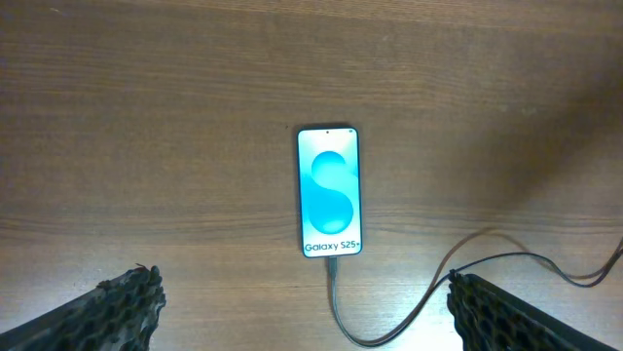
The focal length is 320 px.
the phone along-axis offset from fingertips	0.274 m
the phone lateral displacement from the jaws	0.021 m to the right
